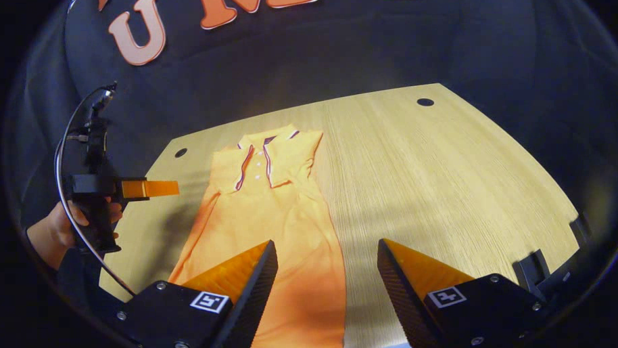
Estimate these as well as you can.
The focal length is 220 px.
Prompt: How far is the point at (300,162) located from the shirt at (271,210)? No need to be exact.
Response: Around 132 mm, point to point.

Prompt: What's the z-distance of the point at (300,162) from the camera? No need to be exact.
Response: 450 mm, roughly.

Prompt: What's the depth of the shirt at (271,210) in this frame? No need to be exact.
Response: That's 384 mm.

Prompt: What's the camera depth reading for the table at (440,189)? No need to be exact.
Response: 324 mm, roughly.

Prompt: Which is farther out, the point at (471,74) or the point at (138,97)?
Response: the point at (138,97)

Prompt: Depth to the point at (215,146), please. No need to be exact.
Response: The point at (215,146) sits about 620 mm away.

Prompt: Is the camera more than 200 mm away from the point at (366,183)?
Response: Yes

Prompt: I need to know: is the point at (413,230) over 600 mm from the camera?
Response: No

